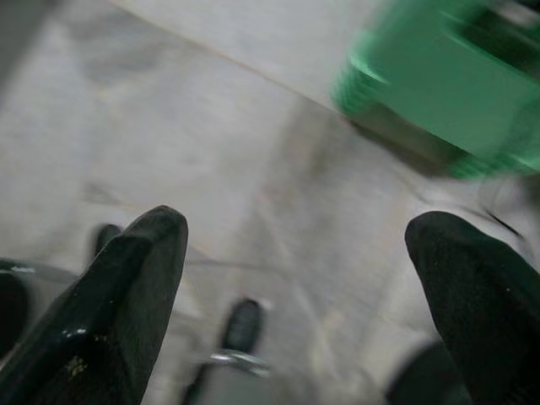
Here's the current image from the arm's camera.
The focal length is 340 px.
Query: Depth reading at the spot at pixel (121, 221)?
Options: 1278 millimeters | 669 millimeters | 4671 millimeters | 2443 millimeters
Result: 669 millimeters
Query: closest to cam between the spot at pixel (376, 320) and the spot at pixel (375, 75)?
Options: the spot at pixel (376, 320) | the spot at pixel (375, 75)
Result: the spot at pixel (375, 75)
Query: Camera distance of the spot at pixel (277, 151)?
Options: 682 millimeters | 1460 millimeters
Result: 682 millimeters
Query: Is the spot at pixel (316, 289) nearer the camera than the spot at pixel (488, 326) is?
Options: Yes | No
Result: No
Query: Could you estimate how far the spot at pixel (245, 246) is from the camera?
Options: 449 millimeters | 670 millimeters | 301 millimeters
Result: 670 millimeters
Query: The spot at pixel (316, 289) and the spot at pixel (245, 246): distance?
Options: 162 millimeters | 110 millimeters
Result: 162 millimeters
